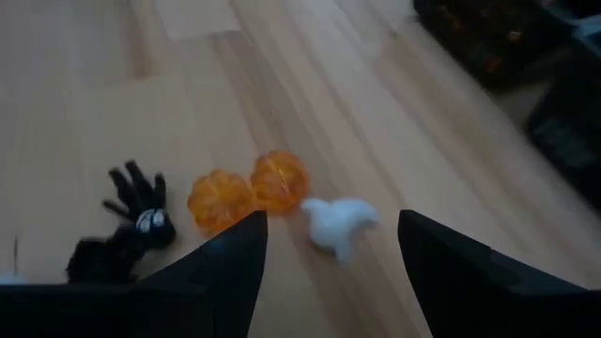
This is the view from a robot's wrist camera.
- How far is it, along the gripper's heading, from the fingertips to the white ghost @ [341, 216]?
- The gripper's remaining advance to be level with the white ghost @ [341, 216] is 8 millimetres.
